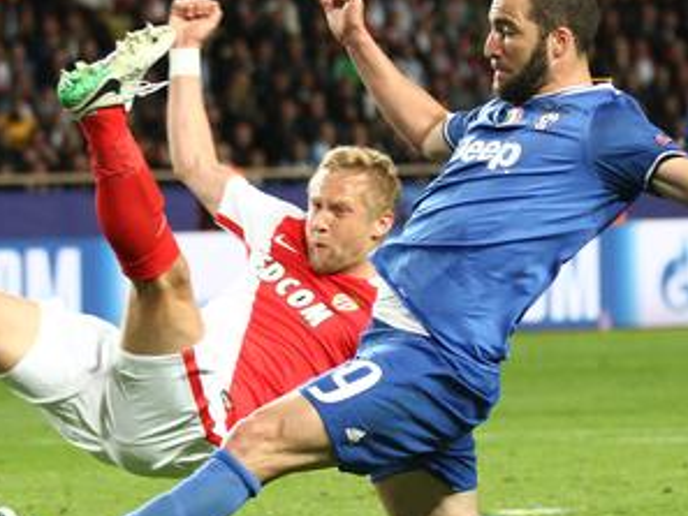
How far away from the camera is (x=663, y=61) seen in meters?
33.2

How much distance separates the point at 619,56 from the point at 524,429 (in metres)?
16.7

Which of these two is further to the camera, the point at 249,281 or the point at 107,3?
the point at 107,3

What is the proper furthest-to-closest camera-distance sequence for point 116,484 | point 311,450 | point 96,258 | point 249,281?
point 96,258 > point 116,484 > point 249,281 > point 311,450

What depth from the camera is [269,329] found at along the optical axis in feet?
27.5

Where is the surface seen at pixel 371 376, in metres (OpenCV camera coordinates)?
(0.07, 0.31, 7.18)

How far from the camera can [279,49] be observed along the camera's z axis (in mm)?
29862

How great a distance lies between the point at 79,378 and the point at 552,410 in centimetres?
961

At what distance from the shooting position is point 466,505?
758 centimetres

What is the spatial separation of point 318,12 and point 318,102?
2159 mm

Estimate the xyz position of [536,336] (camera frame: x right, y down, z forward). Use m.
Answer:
(1.77, 0.73, 25.66)

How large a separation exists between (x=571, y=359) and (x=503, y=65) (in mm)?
15121

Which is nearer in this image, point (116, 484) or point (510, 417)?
point (116, 484)

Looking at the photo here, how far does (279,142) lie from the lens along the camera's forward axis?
29.0m

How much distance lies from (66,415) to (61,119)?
19912 mm

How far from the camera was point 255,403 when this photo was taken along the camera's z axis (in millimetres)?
8256

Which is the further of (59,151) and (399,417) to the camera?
(59,151)

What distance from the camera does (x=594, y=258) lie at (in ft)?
87.1

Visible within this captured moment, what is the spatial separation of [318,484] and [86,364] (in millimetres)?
5219

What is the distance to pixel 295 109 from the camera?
29.1 m

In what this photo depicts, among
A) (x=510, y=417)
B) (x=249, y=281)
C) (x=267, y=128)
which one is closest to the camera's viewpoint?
(x=249, y=281)

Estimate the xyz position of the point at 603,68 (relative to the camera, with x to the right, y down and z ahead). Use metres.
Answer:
(3.03, -2.22, 32.58)

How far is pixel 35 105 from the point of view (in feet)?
92.0
